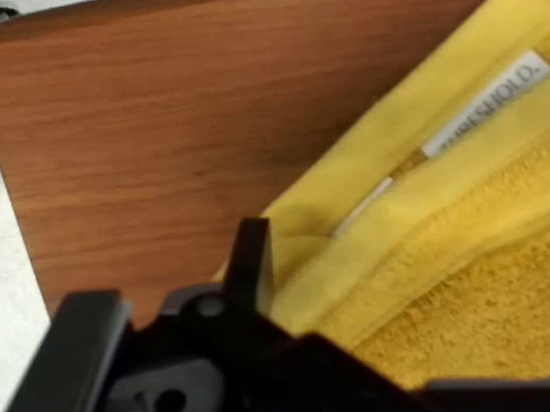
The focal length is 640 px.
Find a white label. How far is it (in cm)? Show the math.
Pixel: (530, 69)
Edges: (427, 156), (542, 59)
Span in the image = sqrt((542 - 427)^2 + (156 - 59)^2) = 150 px
Real span: about 4.0 cm
Distance = focal length * real span / span in the image = 640 * 4.0 / 150 = 17.1 cm
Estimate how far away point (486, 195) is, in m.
0.18
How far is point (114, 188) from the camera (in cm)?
22.1
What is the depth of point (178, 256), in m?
0.23
